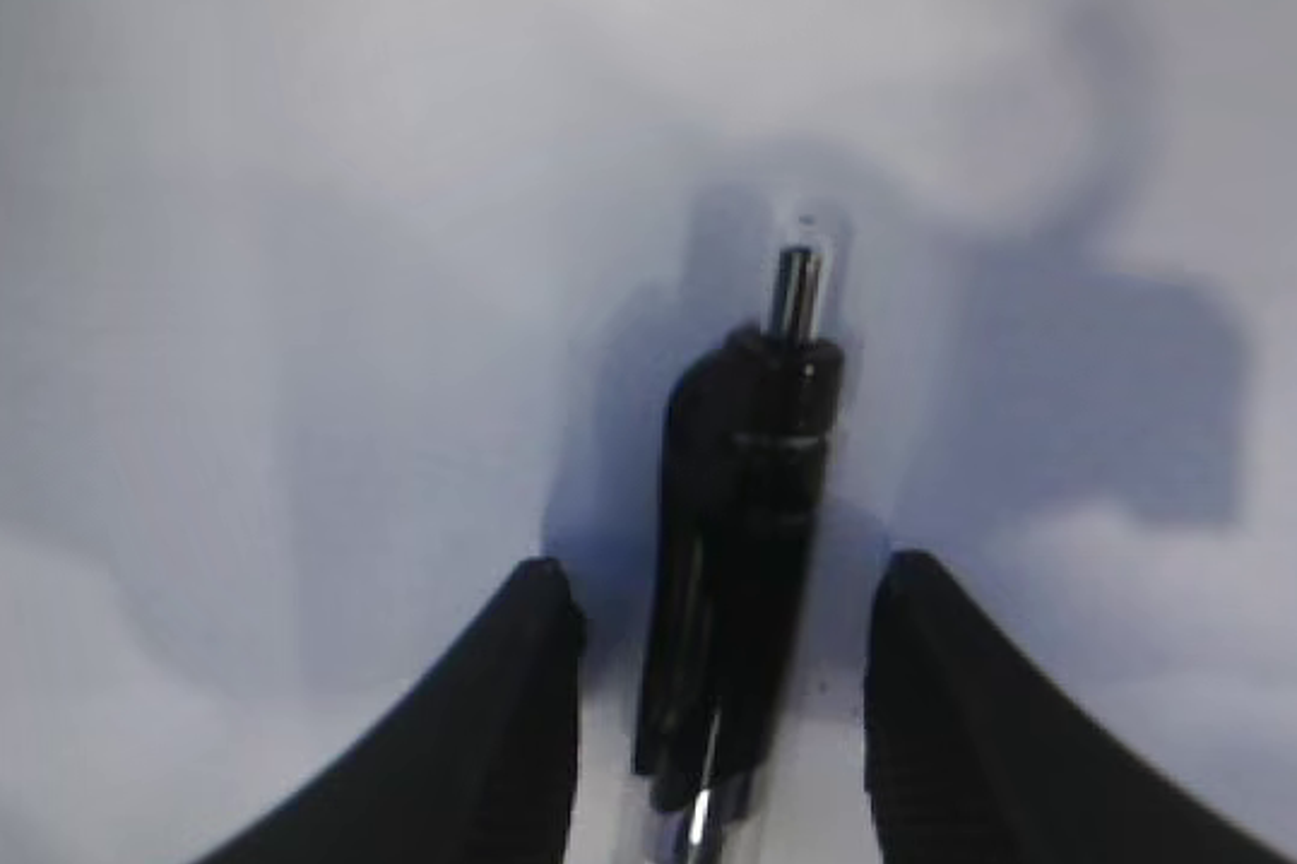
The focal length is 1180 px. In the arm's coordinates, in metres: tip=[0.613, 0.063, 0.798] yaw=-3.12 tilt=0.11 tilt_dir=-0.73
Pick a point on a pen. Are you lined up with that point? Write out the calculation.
Pen: at (751, 410)
Where the gripper would land: (715, 589)
Gap right in the image ≈ 0.003 m
Gap up in the image ≈ 0.023 m
Image right, in the arm's axes = (cos(yaw), sin(yaw)) = (cos(-3.12), sin(-3.12)) = (-1.000, -0.022)
Image up, in the arm's axes = (-sin(yaw), cos(yaw)) = (0.022, -1.000)
Move = gap right × image right + gap up × image up = 0.003 × (-1.000, -0.022) + 0.023 × (0.022, -1.000) = (-0.002, -0.023) m
New position = tip + move = (0.613, 0.063) + (-0.002, -0.023) = (0.611, 0.040) m
Distance to move = √((-0.002)² + (-0.023)²) = 0.023 m
Lined up (within 0.02 m)? 0.023 ≥ 0.02, so no
